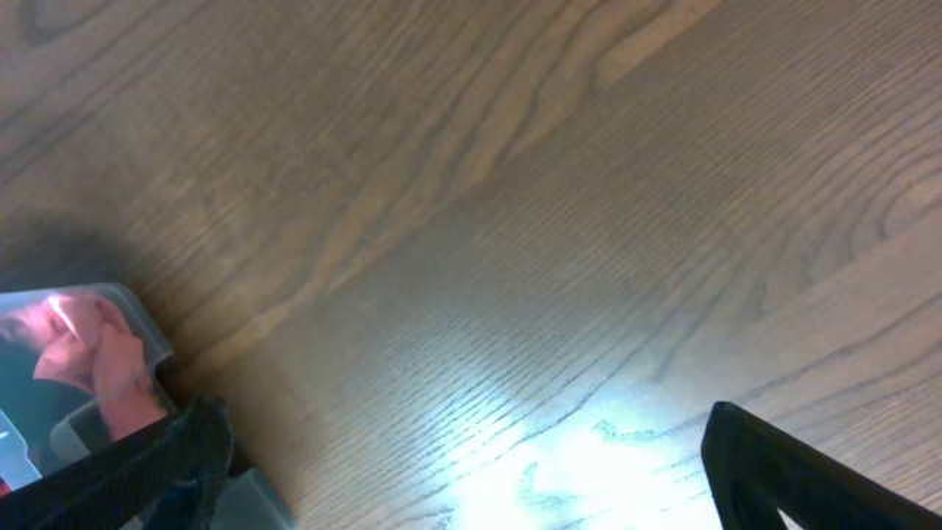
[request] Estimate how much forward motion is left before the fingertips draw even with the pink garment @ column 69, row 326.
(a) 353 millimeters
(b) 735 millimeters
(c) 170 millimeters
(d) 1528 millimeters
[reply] (c)
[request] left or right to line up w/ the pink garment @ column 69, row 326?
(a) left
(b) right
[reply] (a)
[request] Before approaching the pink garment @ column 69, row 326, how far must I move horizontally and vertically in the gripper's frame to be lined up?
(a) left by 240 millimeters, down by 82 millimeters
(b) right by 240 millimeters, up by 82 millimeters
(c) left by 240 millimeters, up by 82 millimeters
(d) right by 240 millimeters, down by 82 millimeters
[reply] (a)
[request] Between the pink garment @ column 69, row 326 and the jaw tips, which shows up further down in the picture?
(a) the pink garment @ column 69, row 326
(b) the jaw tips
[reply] (b)
